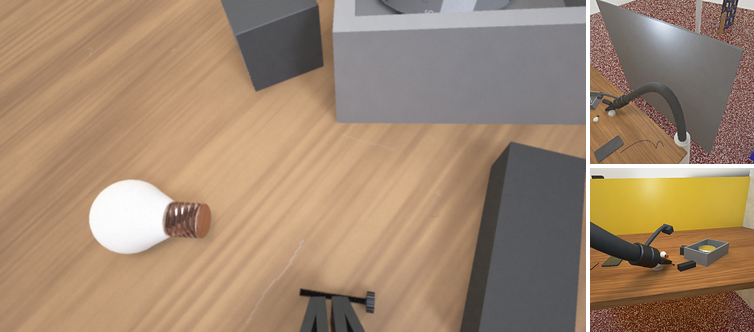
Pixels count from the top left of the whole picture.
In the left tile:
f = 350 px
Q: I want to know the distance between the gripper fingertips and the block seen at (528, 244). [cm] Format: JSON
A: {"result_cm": 6.7}
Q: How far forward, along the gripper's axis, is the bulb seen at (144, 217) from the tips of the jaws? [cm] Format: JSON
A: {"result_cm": 2.6}
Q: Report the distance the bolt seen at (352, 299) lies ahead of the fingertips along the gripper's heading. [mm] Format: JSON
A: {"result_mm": 7}
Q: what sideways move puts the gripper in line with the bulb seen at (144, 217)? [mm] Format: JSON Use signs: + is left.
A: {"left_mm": 67}
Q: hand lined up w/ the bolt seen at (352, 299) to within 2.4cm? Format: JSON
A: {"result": true}
